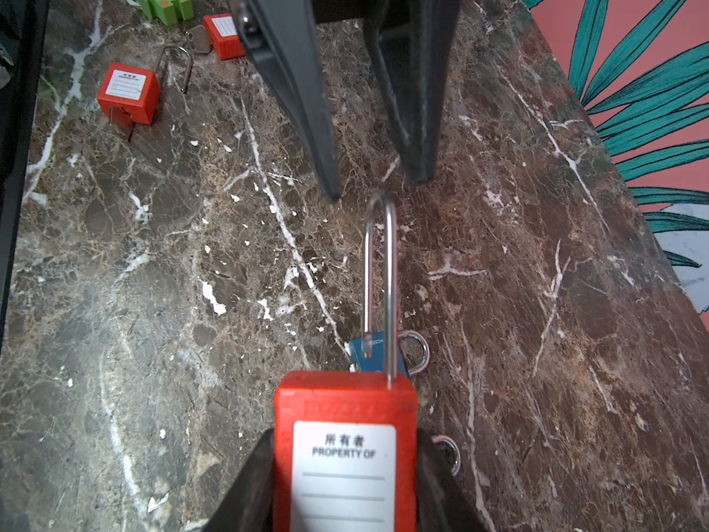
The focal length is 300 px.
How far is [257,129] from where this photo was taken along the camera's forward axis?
1.044 feet

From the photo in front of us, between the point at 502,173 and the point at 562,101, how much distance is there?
21.4 centimetres

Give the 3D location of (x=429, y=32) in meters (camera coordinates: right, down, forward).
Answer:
(0.021, -0.062, 0.088)

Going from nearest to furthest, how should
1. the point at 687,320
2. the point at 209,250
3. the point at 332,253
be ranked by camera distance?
the point at 209,250, the point at 332,253, the point at 687,320

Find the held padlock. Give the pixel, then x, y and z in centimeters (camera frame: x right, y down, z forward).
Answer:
(345, 400), at (-0.3, 3.4, 8.0)

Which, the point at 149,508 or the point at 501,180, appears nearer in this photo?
the point at 149,508

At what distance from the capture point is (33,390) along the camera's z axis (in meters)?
0.19

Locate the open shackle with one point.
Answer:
(388, 276)

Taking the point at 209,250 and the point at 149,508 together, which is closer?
the point at 149,508

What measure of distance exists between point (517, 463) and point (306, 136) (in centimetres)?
30.8

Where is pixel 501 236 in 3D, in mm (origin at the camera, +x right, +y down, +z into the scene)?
(169, -31, 357)

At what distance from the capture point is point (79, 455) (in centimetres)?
18.7

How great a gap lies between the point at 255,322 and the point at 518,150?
1.309ft

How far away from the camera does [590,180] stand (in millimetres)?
439

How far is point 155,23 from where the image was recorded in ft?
1.09

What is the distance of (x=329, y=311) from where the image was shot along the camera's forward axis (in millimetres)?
268

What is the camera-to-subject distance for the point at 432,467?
0.07 metres

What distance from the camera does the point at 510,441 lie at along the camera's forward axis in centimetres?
27.2

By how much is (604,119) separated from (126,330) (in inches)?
27.74
